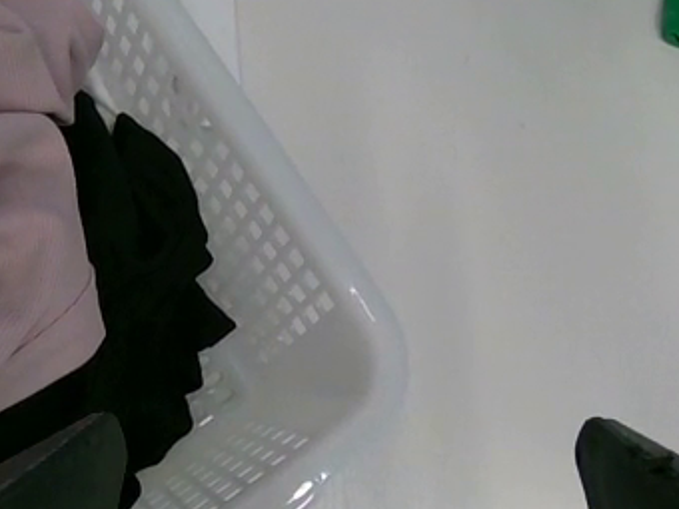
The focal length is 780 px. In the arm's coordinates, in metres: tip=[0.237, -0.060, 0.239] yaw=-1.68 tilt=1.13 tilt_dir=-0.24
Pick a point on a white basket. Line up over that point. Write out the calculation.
White basket: at (308, 380)
Going straight down, the gripper lands at: (249, 473)
Offset right in the picture ≈ 0.027 m
Offset up in the picture ≈ 0.041 m
Picture right, in the arm's axes = (cos(yaw), sin(yaw)) = (cos(-1.68), sin(-1.68)) = (-0.109, -0.994)
Picture up, in the arm's axes = (-sin(yaw), cos(yaw)) = (0.994, -0.109)
Move = offset right × picture right + offset up × picture up = 0.027 × (-0.109, -0.994) + 0.041 × (0.994, -0.109) = (0.038, -0.031) m
Goal = tip + move = (0.237, -0.060) + (0.038, -0.031) = (0.275, -0.091) m
Distance to move = √(0.038² + (-0.031)²) = 0.049 m
Lined up to begin with (within 0.02 m)? 0.049 ≥ 0.02, so no
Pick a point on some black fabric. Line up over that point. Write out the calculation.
Black fabric: at (138, 206)
Going straight down, the gripper lands at: (249, 473)
Offset right in the picture ≈ -0.048 m
Offset up in the picture ≈ 0.104 m
Picture right, in the arm's axes = (cos(yaw), sin(yaw)) = (cos(-1.68), sin(-1.68)) = (-0.109, -0.994)
Picture up, in the arm's axes = (-sin(yaw), cos(yaw)) = (0.994, -0.109)
Move = offset right × picture right + offset up × picture up = -0.048 × (-0.109, -0.994) + 0.104 × (0.994, -0.109) = (0.109, 0.036) m
Goal = tip + move = (0.237, -0.060) + (0.109, 0.036) = (0.346, -0.024) m
Distance to move = √(0.109² + 0.036²) = 0.115 m
Lined up to begin with (within 0.02 m)? 0.115 ≥ 0.02, so no
